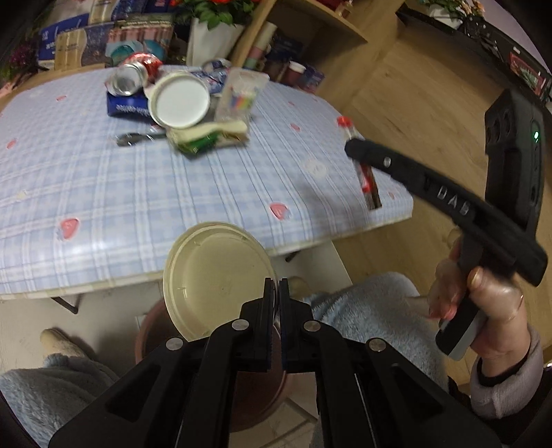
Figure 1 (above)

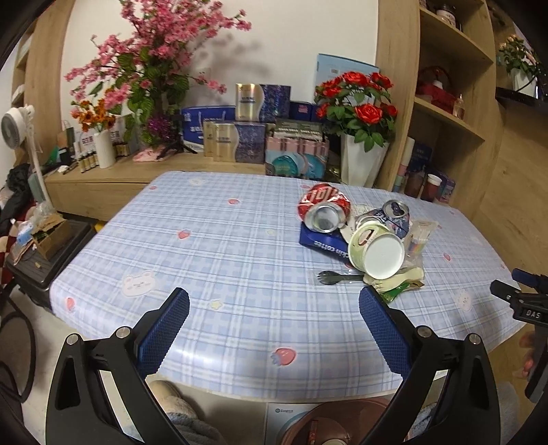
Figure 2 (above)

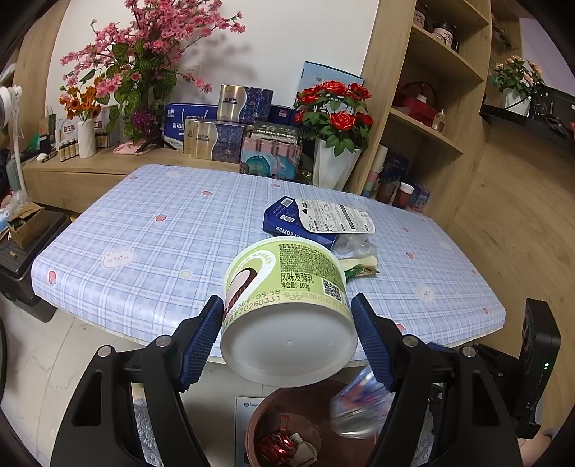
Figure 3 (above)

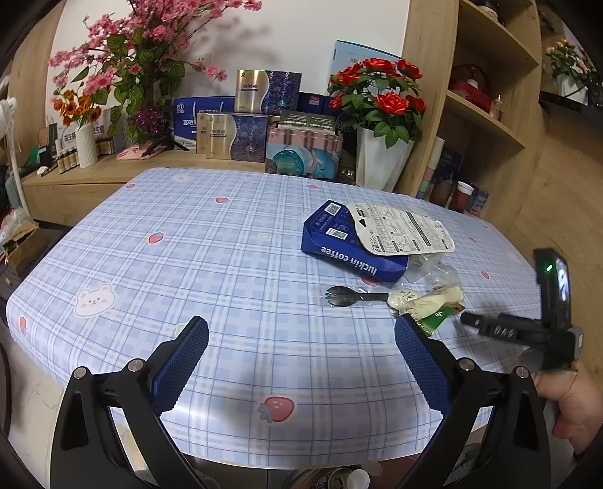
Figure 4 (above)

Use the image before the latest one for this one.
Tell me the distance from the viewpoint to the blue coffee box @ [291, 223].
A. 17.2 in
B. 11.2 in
A
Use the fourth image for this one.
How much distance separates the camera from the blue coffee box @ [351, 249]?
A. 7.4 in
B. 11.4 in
B
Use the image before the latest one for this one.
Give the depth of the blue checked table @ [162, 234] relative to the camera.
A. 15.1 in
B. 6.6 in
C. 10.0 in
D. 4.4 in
A
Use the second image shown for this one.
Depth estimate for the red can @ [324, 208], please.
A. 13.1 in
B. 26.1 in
A
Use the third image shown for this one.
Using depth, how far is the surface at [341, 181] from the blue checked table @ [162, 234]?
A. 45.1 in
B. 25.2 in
B
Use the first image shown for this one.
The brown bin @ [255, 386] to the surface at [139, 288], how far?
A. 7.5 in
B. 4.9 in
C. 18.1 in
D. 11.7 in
C
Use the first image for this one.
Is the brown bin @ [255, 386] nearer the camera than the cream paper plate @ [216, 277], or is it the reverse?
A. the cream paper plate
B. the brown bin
A
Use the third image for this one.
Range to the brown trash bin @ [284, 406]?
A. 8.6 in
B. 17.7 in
B
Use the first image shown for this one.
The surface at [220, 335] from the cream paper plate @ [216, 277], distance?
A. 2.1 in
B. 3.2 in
B
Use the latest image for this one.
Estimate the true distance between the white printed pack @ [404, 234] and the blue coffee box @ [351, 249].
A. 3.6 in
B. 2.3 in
A
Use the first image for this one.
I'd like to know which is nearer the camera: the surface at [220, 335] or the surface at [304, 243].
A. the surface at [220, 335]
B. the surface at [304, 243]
A
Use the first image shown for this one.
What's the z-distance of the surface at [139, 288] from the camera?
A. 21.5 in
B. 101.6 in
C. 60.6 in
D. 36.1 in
A
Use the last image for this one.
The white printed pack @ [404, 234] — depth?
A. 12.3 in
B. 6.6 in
A
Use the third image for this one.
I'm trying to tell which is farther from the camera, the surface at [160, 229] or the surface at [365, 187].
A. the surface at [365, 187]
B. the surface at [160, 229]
A
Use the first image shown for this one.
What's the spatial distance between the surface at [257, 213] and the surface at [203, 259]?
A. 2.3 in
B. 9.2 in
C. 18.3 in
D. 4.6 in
D
